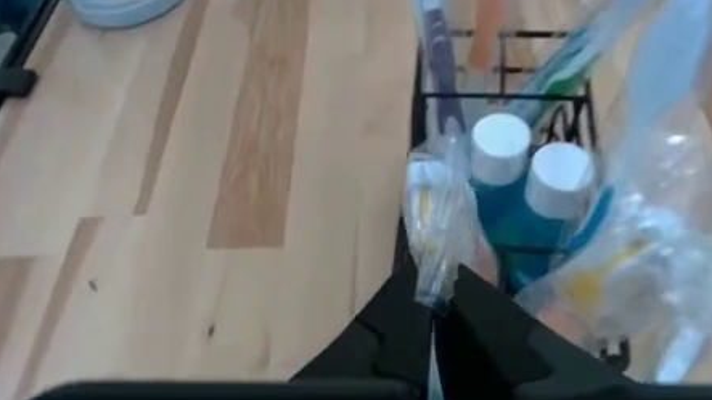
**Question:** What distance separates the spot at pixel (x=216, y=169) from the camera? Report lengths in centimeters. Roughly is fine. Return JSON.
**Answer:** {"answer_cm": 34}

**Question:** Now find how far the spot at pixel (x=679, y=370) is from the spot at pixel (x=111, y=44). Report lengths in centimeters. Roughly is fine. Return JSON.
**Answer:** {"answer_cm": 45}

**Question:** I'm trying to tell which is farther from the camera, the spot at pixel (x=617, y=84) or the spot at pixel (x=465, y=93). Return JSON.
**Answer:** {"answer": "spot at pixel (x=617, y=84)"}

**Question:** Camera-to-spot at pixel (x=478, y=45) range? Report lengths in centimeters. Roughly is fine. Return JSON.
**Answer:** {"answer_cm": 23}

**Question:** Could you estimate how far the spot at pixel (x=446, y=367) is from the camera? Report lengths in centimeters. Roughly is fine. Return JSON.
**Answer:** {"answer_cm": 9}

**Question:** The spot at pixel (x=679, y=370) or the spot at pixel (x=111, y=44), which one's closer? Return JSON.
**Answer:** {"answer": "spot at pixel (x=679, y=370)"}

